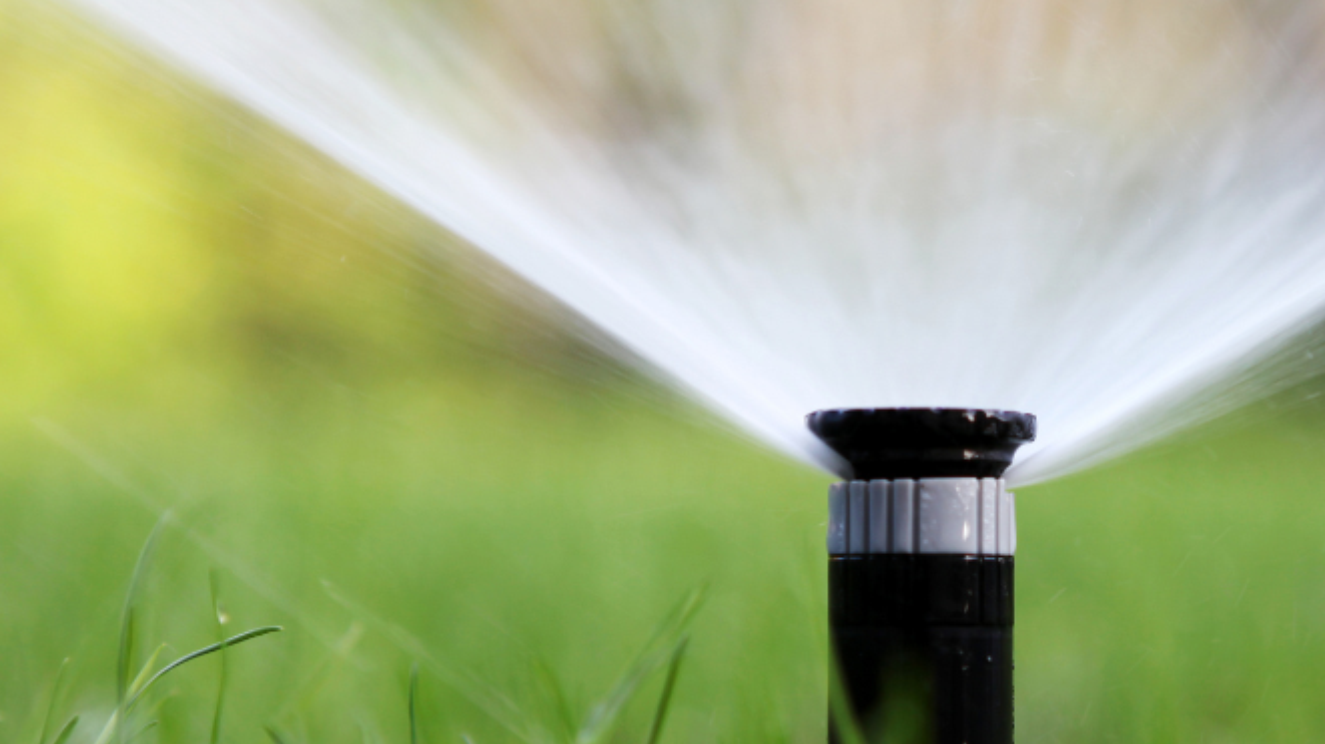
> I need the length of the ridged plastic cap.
2.4cm
